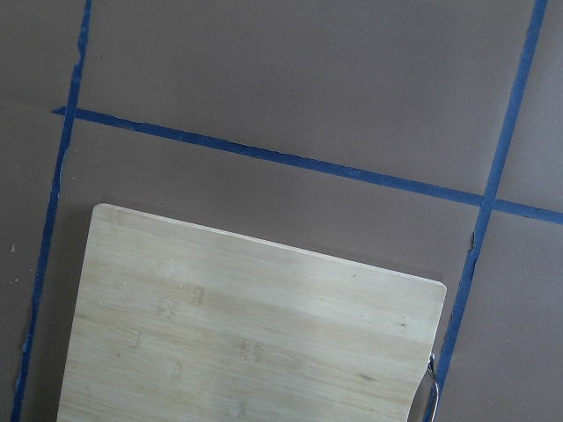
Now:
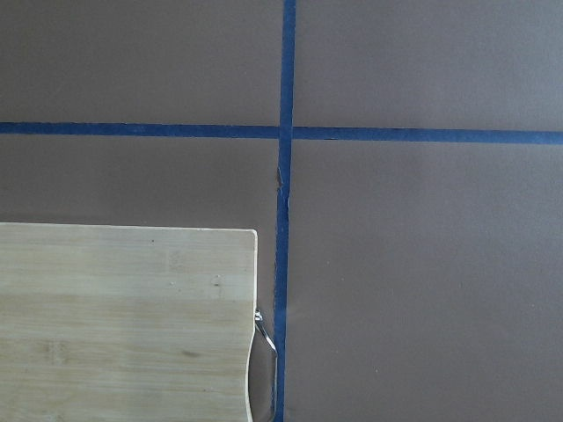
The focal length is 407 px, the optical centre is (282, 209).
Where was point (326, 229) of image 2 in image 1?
[505, 294]
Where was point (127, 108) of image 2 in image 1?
[348, 153]
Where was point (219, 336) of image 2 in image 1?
[394, 368]
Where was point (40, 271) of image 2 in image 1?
[251, 280]
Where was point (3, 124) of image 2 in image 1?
[236, 145]
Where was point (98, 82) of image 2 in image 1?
[328, 125]
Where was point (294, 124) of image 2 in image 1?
[497, 196]
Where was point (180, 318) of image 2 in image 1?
[364, 346]
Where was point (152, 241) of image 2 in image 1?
[353, 275]
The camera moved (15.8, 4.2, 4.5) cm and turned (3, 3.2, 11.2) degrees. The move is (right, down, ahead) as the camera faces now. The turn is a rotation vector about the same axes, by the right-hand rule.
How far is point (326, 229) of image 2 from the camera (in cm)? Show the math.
In image 1: (505, 294)
Lens distortion: small
Without the rotation = (505, 294) rotated by (-3, -3.2, -11.2) degrees = (492, 271)
Disparity in x = 492 - 326 = 166 px
Pixels from centre = 492 - 282 = 210 px
Depth = (focal length × move right - pixels from centre × move ahead) / disparity = (407 × 15.8 - 210 × 4.5) / 166 = (6430.6 - 945) / 166 = 5485.6 / 166 = 33.0 cm
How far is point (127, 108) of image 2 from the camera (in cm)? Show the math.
In image 1: (348, 153)
Lens distortion: small
Without the rotation = (348, 153) rotated by (-3, -3.2, -11.2) degrees = (315, 165)
Disparity in x = 315 - 127 = 188 px
Pixels from centre = 315 - 282 = 33 px
Depth = (focal length × move right - pixels from centre × move ahead) / disparity = (407 × 15.8 - 33 × 4.5) / 188 = (6430.6 - 148.5) / 188 = 6282.1 / 188 = 33.4 cm
